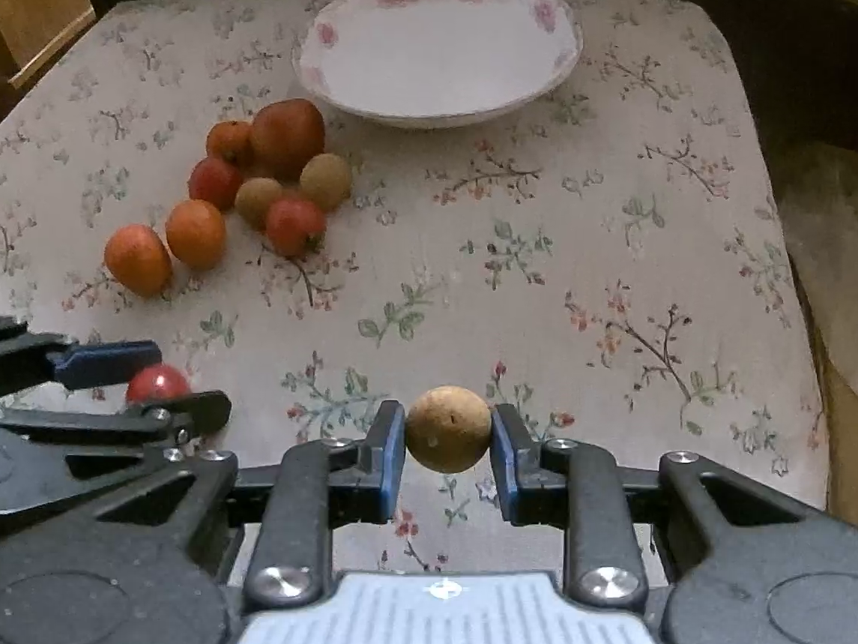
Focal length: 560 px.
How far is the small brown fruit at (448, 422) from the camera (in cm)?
14.8
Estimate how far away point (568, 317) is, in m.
0.244
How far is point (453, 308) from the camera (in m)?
0.251
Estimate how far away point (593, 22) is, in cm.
38.1
